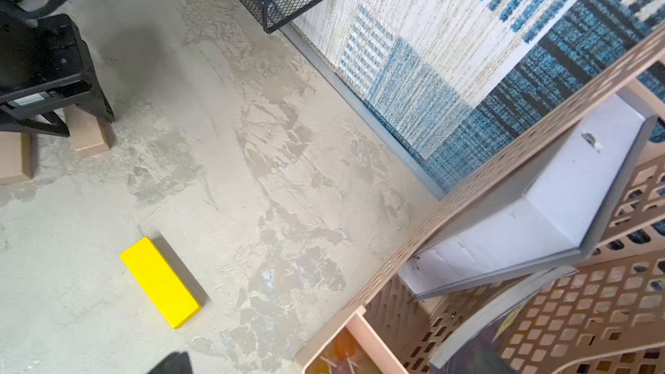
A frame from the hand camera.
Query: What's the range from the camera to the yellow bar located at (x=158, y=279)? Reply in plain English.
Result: About 11.9 inches.
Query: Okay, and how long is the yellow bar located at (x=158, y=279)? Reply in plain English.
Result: Probably 3.6 inches.
